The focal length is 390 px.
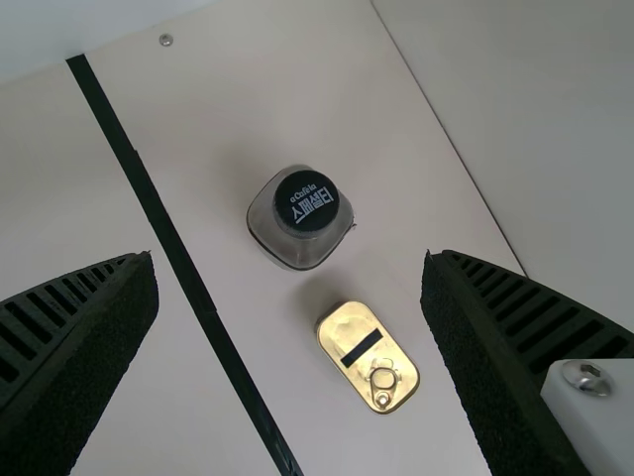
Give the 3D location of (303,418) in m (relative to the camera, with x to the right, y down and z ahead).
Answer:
(-0.013, 0.173, 0.371)

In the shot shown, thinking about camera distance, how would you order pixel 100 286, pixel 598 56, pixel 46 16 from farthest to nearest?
pixel 46 16
pixel 598 56
pixel 100 286

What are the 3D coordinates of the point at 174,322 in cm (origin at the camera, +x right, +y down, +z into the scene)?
(-13.6, 8.1, 36.8)

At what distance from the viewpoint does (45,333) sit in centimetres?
7.8

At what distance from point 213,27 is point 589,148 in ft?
1.223

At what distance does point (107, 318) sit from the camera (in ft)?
0.284

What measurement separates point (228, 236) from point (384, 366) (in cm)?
19.1

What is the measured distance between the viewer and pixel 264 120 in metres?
0.405

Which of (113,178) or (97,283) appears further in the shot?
(113,178)

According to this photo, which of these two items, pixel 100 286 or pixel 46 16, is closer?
pixel 100 286

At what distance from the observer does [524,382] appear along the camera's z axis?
0.215ft

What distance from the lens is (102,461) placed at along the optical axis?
13.59 inches

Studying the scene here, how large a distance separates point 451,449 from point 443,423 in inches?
1.02

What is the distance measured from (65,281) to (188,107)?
1.125 feet

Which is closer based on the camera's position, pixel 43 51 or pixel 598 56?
pixel 598 56

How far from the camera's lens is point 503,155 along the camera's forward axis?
14.48 inches

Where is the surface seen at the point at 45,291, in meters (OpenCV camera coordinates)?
(-0.062, 0.012, 0.088)

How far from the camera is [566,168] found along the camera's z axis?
12.33 inches

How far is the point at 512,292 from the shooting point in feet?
0.298

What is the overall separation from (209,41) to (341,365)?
354mm

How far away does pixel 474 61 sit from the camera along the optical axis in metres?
0.347

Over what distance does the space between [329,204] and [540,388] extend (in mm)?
176

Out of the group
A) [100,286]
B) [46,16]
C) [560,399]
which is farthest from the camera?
[46,16]
